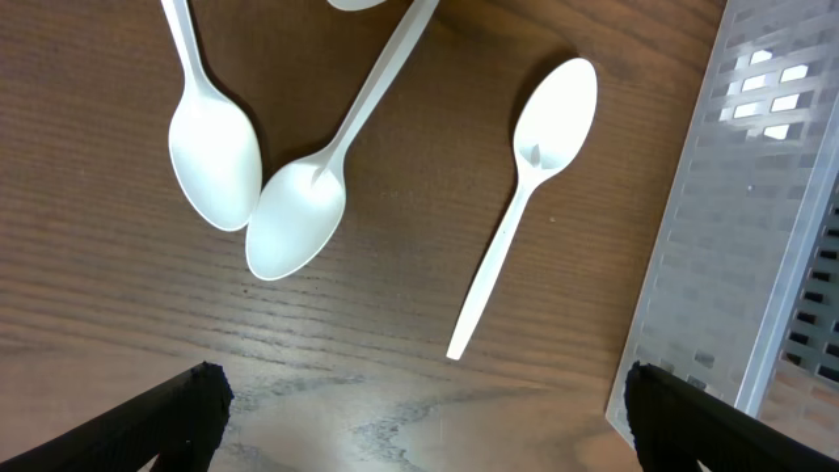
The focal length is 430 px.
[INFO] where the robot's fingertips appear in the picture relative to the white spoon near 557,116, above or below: below
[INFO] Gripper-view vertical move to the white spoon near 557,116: up
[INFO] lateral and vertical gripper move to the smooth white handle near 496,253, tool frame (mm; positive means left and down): (-40, 38)
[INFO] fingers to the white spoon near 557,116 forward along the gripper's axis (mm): 153
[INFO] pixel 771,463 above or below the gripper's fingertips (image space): below
